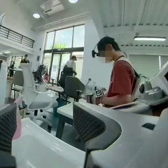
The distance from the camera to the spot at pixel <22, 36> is 4.38 m.
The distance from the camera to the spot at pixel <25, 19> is 4.14 m.
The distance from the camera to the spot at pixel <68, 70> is 2.64 m.
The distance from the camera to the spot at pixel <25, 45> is 4.70 m.
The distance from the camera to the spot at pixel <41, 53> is 5.33 m.
